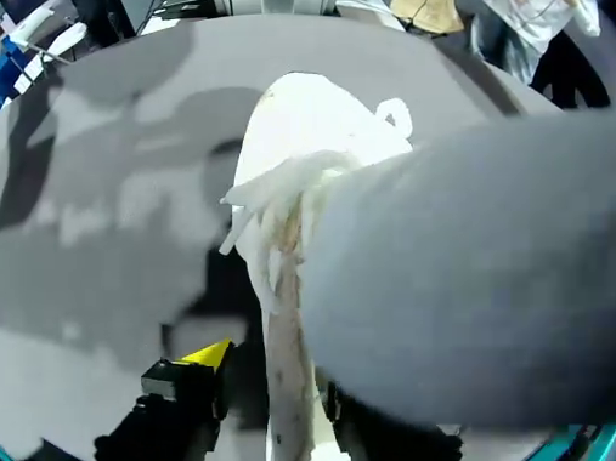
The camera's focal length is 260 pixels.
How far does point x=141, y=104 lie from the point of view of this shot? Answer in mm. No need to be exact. roughly 181 mm
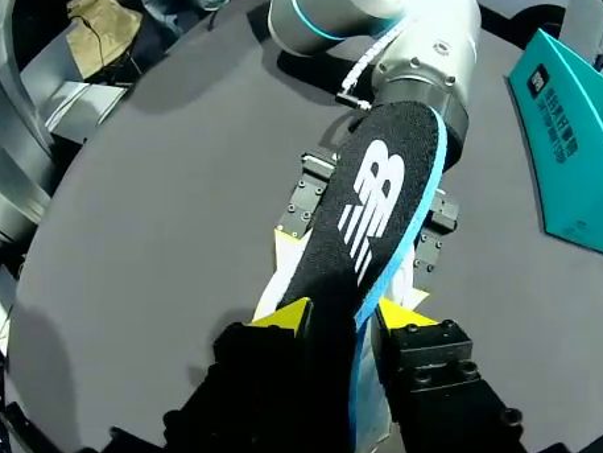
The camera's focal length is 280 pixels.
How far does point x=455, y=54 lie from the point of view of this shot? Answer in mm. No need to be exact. roughly 187 mm
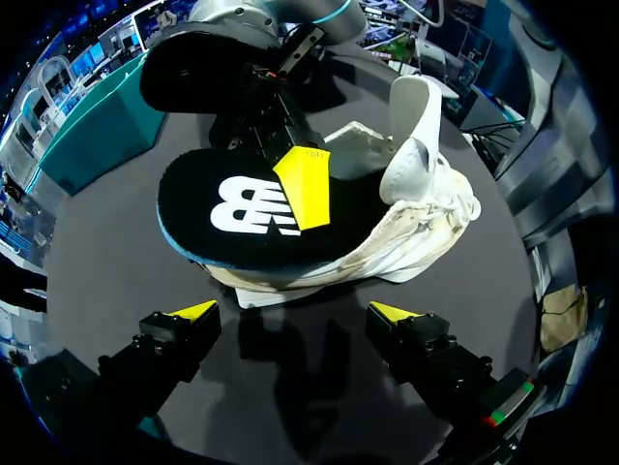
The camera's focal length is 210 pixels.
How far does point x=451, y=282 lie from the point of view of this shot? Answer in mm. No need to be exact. roughly 185 mm
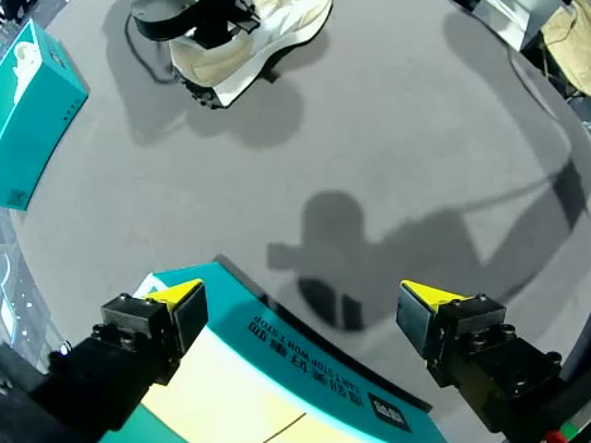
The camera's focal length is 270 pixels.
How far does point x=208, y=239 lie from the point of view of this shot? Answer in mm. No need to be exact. roughly 320 mm
